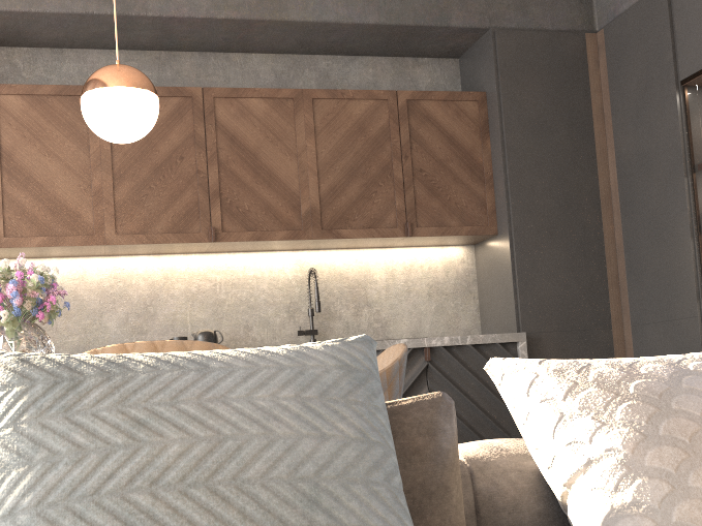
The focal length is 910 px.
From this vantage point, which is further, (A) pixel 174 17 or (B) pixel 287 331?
(B) pixel 287 331

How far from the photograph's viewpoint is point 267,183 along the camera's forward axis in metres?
5.12

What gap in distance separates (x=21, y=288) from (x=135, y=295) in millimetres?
2590

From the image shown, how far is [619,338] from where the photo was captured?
5.40 metres

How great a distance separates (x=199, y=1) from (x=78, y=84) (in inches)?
34.1

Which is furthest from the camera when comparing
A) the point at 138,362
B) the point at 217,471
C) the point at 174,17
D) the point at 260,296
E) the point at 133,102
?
the point at 260,296

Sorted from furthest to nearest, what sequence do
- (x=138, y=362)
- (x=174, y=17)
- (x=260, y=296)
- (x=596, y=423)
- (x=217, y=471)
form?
(x=260, y=296), (x=174, y=17), (x=596, y=423), (x=138, y=362), (x=217, y=471)

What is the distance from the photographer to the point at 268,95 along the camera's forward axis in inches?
204

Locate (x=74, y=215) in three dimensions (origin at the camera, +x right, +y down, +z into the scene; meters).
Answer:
(-1.45, -0.25, 4.80)

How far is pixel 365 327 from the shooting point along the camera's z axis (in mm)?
5509

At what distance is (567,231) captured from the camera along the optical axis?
17.7ft

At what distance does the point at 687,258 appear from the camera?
485 centimetres

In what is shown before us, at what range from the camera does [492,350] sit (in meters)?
5.10

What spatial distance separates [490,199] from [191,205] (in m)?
1.76

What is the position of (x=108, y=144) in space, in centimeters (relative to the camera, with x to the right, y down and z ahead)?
(-130, -63, 490)

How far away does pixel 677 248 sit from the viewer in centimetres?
493

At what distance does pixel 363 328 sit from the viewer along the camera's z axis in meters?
5.51

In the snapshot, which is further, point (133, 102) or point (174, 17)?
point (174, 17)

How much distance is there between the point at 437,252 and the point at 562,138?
100cm

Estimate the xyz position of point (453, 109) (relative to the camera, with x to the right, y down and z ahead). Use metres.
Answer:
(0.60, -0.91, 5.51)

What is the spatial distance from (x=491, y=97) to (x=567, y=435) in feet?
14.4

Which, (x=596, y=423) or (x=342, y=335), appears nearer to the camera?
(x=596, y=423)

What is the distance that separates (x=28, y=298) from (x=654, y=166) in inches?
145
